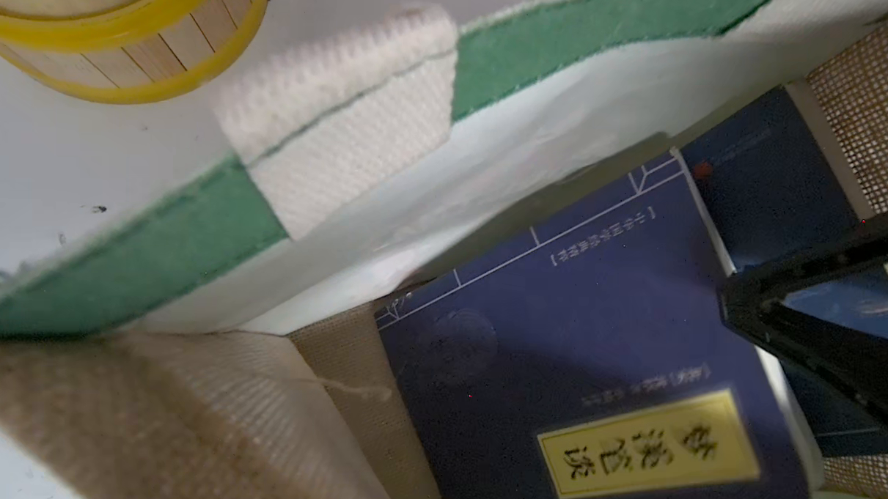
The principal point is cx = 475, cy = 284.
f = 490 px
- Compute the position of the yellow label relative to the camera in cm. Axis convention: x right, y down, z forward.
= (9.6, 5.9, 20.6)
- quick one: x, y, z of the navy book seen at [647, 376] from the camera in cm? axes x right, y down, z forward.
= (7.4, 3.8, 21.1)
